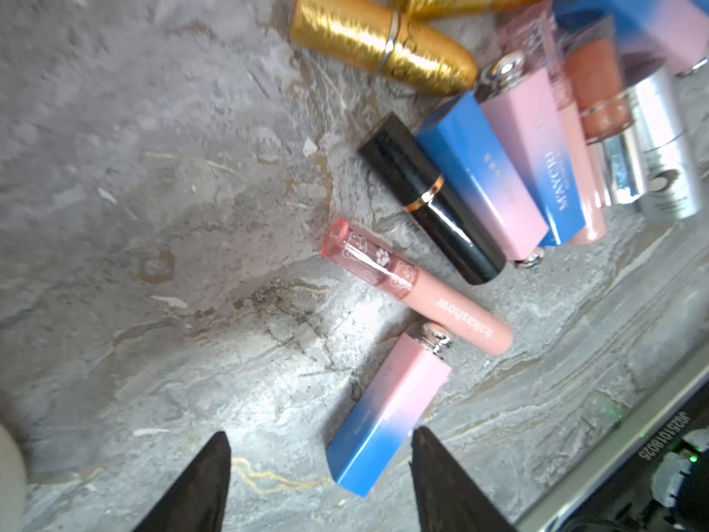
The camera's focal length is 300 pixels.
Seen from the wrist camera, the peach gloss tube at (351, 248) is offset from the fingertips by 0.5 inches to the right.
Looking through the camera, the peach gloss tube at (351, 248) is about 4.6 inches away.
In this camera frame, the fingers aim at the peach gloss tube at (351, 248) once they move up.
